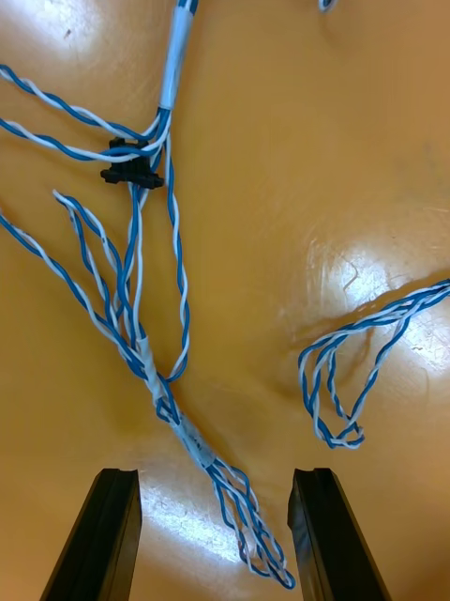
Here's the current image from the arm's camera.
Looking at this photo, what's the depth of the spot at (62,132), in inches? 3.5 in
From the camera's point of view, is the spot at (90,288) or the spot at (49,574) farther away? the spot at (49,574)
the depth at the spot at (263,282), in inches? 4.0 in
